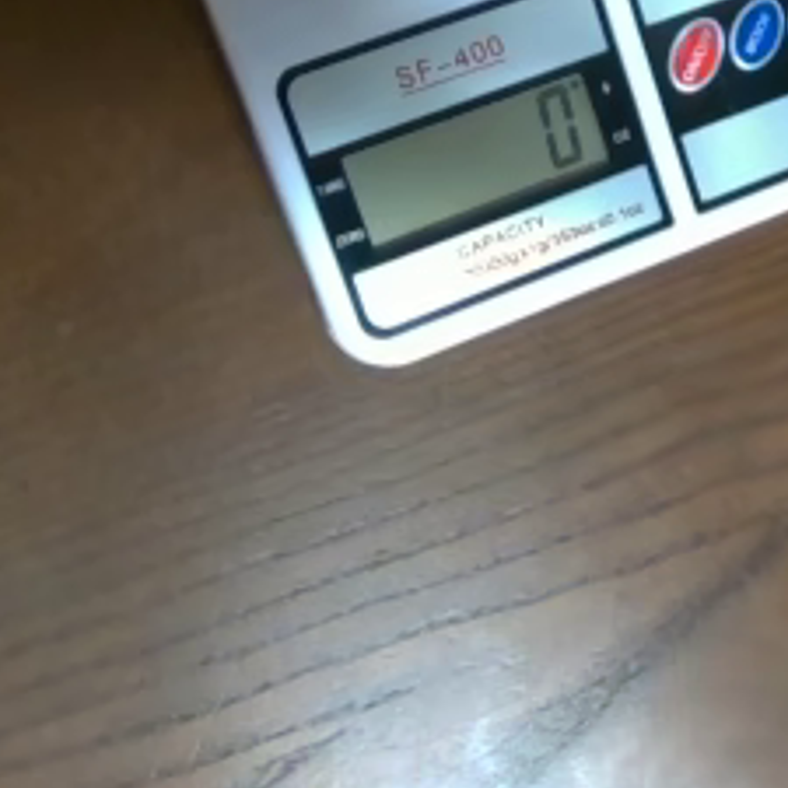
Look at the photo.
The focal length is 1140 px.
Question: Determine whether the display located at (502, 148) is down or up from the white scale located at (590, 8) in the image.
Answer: down

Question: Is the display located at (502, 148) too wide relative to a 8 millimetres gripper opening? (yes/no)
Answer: yes

